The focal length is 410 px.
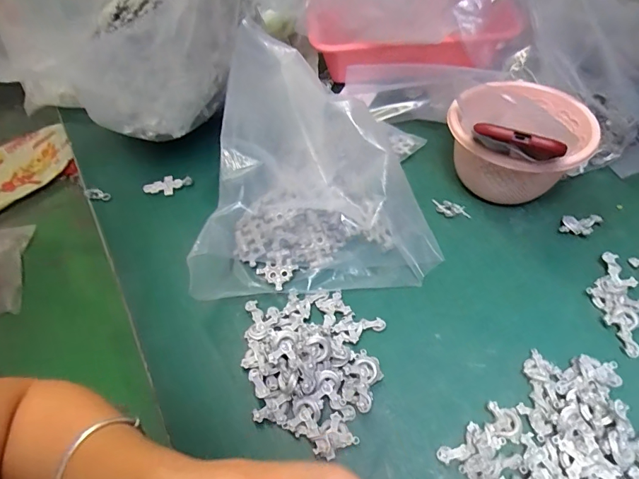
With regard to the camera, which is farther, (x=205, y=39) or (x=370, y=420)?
(x=205, y=39)

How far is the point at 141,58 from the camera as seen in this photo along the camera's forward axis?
46.6cm

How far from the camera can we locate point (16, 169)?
1.716 m

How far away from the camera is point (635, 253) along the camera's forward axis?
427 millimetres

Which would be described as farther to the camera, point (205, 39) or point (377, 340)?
point (205, 39)

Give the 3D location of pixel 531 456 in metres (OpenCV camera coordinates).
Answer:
(0.160, 0.164, 0.308)

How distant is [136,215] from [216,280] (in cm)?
20.1

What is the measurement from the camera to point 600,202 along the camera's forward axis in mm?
471

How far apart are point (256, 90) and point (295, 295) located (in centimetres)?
23.3

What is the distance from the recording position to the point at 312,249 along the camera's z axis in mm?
428

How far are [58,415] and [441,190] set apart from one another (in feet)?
1.410

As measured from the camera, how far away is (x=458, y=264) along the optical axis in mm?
428

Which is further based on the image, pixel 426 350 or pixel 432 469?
pixel 426 350

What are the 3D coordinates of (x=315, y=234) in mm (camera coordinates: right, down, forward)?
(-4, -6, 433)

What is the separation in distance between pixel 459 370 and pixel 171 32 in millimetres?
417

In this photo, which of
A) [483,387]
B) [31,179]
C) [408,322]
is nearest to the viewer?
[483,387]

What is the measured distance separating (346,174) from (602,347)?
281mm

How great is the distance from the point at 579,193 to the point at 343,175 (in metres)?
0.290

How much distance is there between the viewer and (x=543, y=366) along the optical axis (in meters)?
0.350

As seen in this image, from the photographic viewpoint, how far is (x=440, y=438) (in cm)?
32.3

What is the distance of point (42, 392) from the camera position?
30.8 cm

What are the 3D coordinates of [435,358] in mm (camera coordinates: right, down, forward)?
(105, 107, 367)

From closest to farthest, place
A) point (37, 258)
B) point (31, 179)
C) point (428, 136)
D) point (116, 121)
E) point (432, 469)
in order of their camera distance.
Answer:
point (432, 469), point (116, 121), point (428, 136), point (37, 258), point (31, 179)
